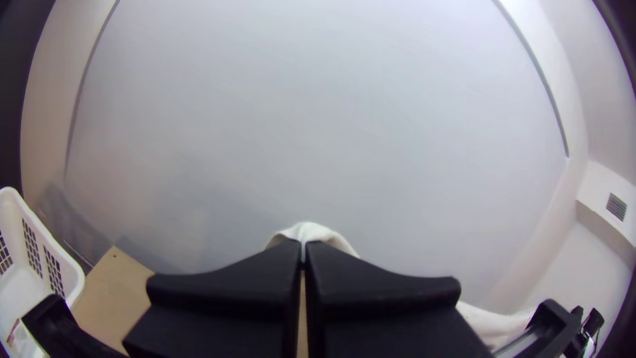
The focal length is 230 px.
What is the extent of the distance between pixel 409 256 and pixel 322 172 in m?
0.401

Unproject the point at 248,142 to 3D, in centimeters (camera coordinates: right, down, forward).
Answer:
(-12.0, -9.2, 49.5)

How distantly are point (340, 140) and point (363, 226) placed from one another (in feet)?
0.780

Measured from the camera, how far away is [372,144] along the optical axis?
0.513 metres

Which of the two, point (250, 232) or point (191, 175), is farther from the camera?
point (250, 232)

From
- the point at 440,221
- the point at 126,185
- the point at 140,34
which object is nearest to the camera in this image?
the point at 140,34

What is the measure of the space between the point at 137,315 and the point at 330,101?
0.632 metres

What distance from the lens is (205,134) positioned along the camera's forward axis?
48.1cm

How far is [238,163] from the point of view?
1.666ft

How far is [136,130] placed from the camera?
18.04 inches

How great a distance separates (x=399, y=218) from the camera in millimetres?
585

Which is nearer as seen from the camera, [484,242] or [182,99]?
[182,99]

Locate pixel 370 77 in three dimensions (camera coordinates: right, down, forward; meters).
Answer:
(0.155, -0.240, 0.462)

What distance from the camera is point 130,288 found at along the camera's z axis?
37.0cm

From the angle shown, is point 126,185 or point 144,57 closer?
point 144,57

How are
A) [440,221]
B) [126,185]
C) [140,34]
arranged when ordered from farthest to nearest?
1. [440,221]
2. [126,185]
3. [140,34]

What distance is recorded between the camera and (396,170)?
540 mm

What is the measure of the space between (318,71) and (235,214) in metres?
0.390

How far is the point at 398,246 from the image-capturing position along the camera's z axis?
61.7 cm

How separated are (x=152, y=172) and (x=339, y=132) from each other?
1.558ft

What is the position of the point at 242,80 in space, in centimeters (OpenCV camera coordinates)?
(-13.0, -22.3, 45.0)

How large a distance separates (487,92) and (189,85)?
32.02 inches

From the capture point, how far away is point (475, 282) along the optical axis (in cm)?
74.1
